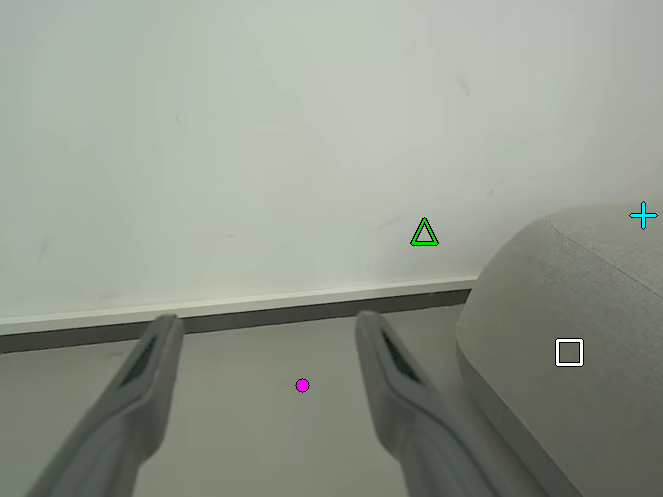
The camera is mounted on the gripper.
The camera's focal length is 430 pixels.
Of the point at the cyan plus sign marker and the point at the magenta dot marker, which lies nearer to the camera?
The point at the cyan plus sign marker is closest.
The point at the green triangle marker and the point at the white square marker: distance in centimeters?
approx 36.5 cm
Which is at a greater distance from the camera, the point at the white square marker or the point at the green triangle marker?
Farther: the point at the green triangle marker
